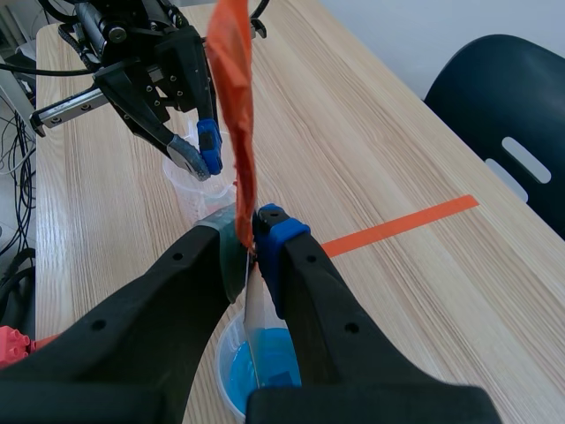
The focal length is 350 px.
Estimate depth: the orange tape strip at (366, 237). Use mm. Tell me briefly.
424 millimetres from the camera.
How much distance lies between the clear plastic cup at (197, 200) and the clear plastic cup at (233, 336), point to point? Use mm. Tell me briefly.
About 199 millimetres, straight-line.
